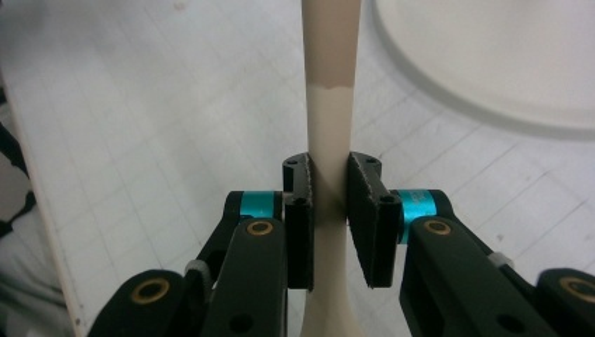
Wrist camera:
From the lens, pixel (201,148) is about 18.8 centimeters away.
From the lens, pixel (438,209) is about 7.8 centimeters away.
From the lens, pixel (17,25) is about 26.2 centimeters away.
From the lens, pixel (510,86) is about 16.3 centimeters away.
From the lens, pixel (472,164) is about 16.0 centimeters away.
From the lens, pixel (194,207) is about 17.3 centimeters away.
